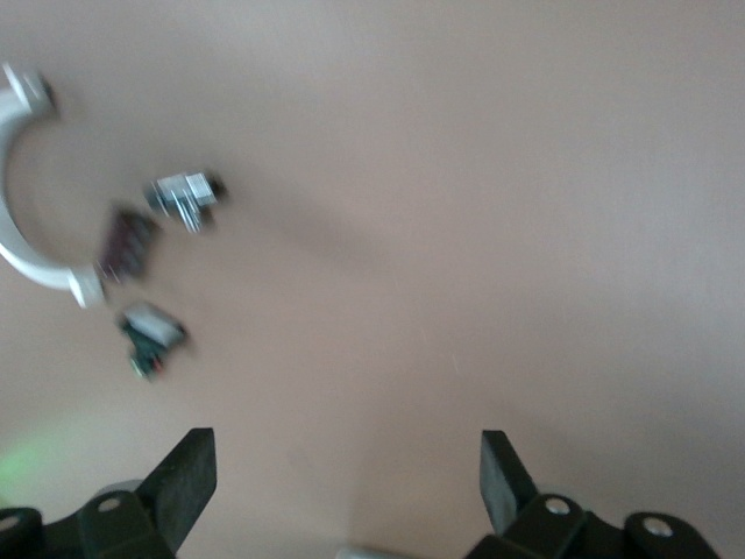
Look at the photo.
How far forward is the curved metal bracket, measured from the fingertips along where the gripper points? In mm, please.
Approx. 225 mm
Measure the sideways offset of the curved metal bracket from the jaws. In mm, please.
Left 279 mm
